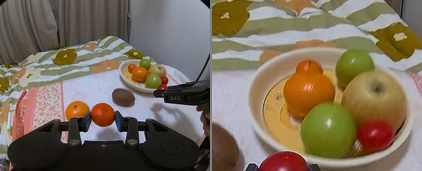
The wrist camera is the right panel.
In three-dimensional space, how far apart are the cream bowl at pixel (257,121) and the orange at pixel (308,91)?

0.062 m

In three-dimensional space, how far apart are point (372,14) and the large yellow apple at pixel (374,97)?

0.812 m

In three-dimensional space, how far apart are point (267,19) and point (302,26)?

0.131 m

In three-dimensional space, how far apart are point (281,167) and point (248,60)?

0.589 m

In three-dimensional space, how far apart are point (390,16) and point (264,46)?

0.536 m

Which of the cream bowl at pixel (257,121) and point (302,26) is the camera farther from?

point (302,26)

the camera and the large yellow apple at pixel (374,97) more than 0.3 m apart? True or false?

false

